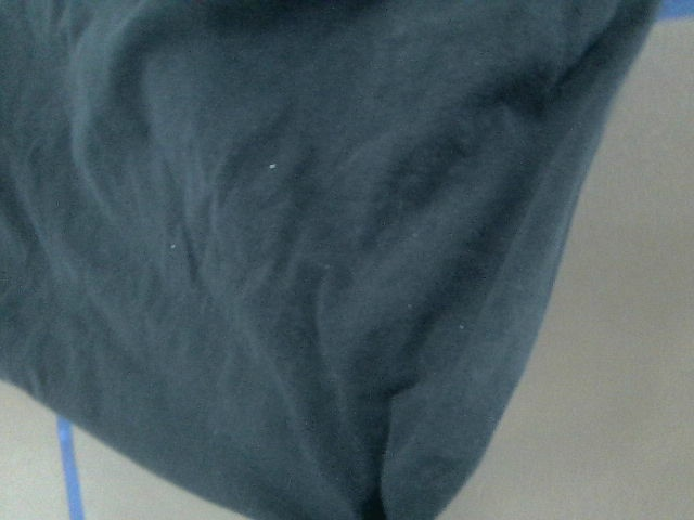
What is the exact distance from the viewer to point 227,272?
0.740 feet

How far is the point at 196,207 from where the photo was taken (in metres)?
0.226

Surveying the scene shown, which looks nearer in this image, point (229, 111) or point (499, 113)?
point (499, 113)

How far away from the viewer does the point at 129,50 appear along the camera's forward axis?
220 millimetres

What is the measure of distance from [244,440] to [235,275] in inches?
3.04

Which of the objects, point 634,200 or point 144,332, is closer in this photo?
point 634,200

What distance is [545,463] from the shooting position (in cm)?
21.2

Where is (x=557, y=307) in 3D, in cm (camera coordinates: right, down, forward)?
(8.4, 2.0, 20.2)

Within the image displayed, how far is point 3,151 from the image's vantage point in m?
0.252

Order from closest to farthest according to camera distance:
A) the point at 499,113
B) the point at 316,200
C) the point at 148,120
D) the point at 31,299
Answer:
the point at 499,113 < the point at 316,200 < the point at 148,120 < the point at 31,299

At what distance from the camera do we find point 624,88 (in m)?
0.185

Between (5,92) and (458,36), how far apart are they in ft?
0.716

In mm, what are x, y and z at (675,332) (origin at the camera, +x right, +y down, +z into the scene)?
(126, 29, 194)

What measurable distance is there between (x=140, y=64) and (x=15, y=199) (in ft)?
0.337

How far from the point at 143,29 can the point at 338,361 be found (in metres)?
0.165

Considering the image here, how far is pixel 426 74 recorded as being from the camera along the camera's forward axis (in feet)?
0.619

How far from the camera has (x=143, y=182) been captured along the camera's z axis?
0.235 meters

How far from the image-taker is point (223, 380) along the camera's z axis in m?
0.236

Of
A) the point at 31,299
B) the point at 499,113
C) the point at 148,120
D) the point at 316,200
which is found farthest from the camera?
the point at 31,299

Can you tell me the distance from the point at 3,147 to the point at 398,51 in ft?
0.667

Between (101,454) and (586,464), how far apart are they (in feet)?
0.794

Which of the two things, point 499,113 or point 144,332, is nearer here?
point 499,113

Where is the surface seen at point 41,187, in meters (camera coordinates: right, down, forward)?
(-0.155, -0.036, 0.253)
